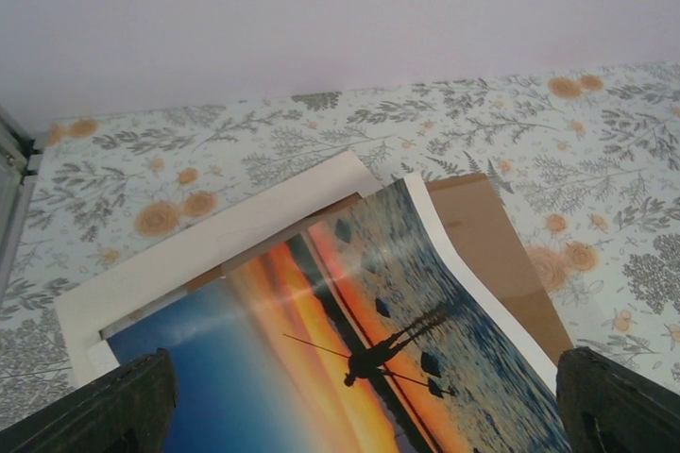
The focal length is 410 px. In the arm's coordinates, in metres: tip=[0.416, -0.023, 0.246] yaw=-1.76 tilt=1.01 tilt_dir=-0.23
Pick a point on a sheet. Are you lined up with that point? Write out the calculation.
Sheet: pixel (349, 349)
Where the gripper would land if it went straight down: (345, 449)
Offset right in the picture ≈ 0.002 m
Offset up in the picture ≈ 0.071 m
Picture right, in the arm's axes = (cos(yaw), sin(yaw)) = (cos(-1.76), sin(-1.76)) = (-0.188, -0.982)
Picture up, in the arm's axes = (-sin(yaw), cos(yaw)) = (0.982, -0.188)
Move = offset right × picture right + offset up × picture up = 0.002 × (-0.188, -0.982) + 0.071 × (0.982, -0.188) = (0.069, -0.015) m
Target = tip + move = (0.416, -0.023) + (0.069, -0.015) = (0.485, -0.038) m
Distance to move = √(0.069² + (-0.015)²) = 0.071 m
Lined up (within 0.02 m)? 0.071 ≥ 0.02, so no
